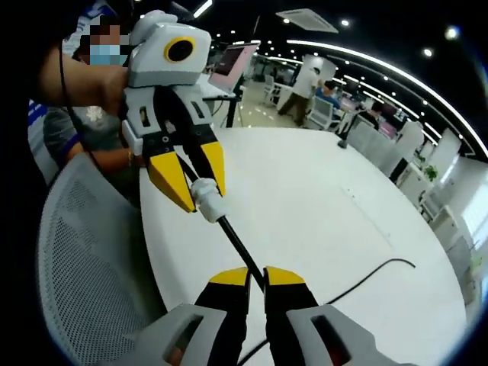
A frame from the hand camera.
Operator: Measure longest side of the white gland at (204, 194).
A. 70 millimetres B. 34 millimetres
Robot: B
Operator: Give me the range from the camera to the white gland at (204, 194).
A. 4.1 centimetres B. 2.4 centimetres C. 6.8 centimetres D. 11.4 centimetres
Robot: D
